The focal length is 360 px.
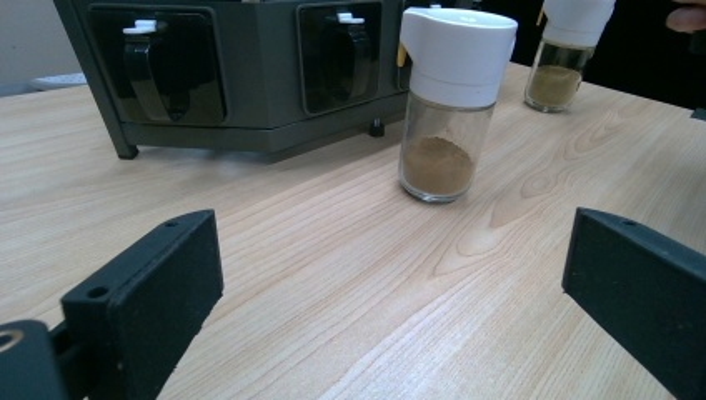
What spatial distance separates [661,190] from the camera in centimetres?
32.8

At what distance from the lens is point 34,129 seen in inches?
14.88

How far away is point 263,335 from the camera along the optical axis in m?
0.193

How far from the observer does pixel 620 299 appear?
80mm

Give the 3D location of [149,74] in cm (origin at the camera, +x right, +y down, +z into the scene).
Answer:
(-14.1, -8.7, 24.8)

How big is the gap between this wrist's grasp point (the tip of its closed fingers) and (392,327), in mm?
107

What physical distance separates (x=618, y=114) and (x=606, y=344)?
415 millimetres

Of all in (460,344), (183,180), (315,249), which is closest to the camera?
(460,344)

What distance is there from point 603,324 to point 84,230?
30.2 cm

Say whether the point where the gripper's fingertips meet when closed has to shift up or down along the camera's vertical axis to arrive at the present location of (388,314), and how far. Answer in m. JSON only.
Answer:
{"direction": "down", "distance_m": 0.057}

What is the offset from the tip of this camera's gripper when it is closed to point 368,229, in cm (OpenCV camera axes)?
(0.2, 1.3, 15.4)

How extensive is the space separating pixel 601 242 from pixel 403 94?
33.8 centimetres

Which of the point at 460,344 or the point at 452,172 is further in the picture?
the point at 452,172

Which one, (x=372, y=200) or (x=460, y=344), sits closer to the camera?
(x=460, y=344)

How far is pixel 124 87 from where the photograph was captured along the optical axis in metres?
0.287

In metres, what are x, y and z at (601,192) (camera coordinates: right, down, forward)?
(0.221, -0.008, 0.319)

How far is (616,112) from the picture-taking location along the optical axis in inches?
19.28

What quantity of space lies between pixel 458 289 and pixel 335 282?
0.250ft

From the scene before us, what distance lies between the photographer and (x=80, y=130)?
14.93 inches

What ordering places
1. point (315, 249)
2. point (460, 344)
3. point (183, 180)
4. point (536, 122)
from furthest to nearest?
point (536, 122) > point (183, 180) > point (315, 249) > point (460, 344)

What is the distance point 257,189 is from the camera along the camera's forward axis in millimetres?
306

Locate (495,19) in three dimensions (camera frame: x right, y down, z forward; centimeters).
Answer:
(9.3, -11.9, 23.6)

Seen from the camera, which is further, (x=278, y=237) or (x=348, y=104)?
(x=348, y=104)

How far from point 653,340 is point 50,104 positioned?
0.580 metres

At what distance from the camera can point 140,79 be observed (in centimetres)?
25.1

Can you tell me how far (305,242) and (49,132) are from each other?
321 mm

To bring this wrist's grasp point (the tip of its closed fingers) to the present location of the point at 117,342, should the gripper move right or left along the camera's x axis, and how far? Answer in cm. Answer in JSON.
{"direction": "left", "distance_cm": 4.7}
